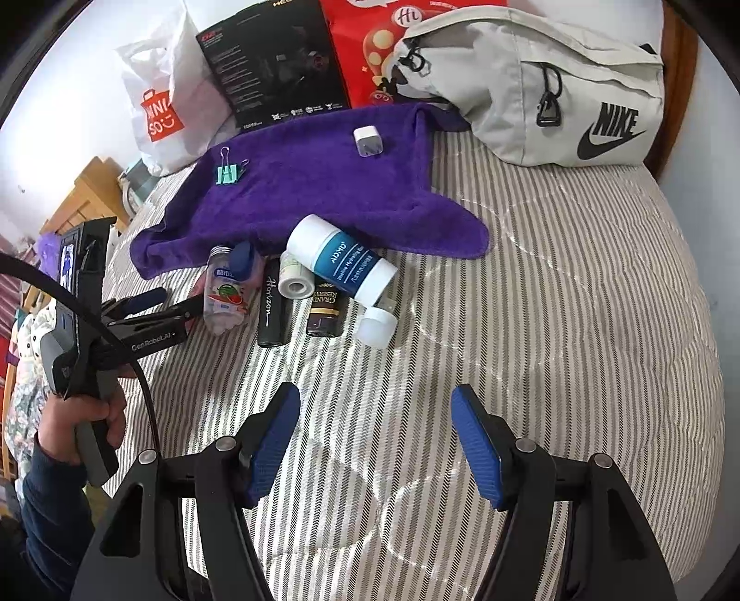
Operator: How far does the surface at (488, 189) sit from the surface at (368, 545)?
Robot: 32 cm
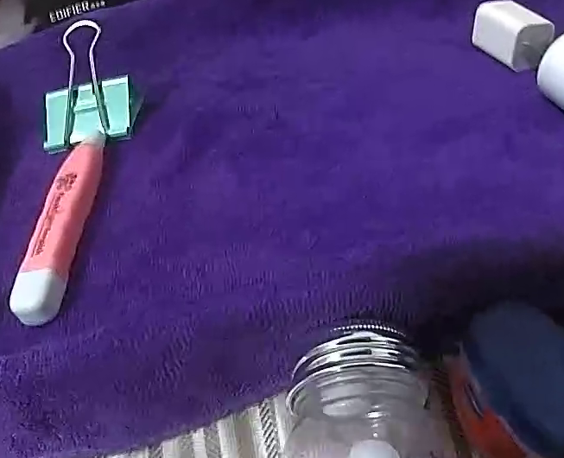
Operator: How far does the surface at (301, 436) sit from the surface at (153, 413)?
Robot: 4 cm
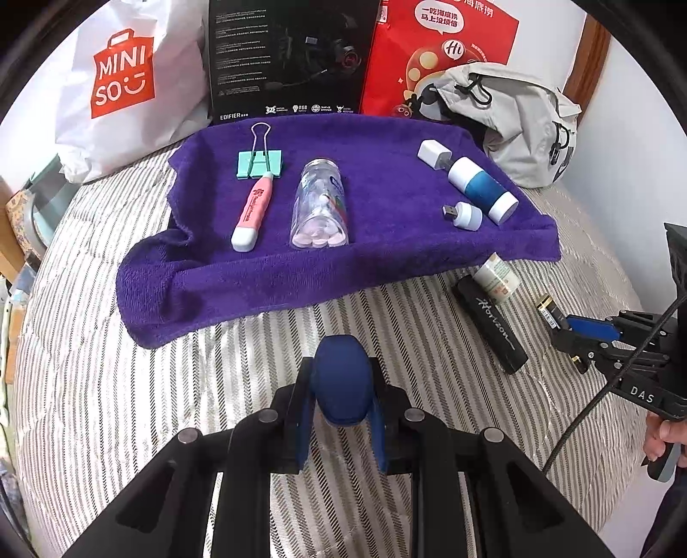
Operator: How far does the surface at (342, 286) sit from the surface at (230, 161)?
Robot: 19 cm
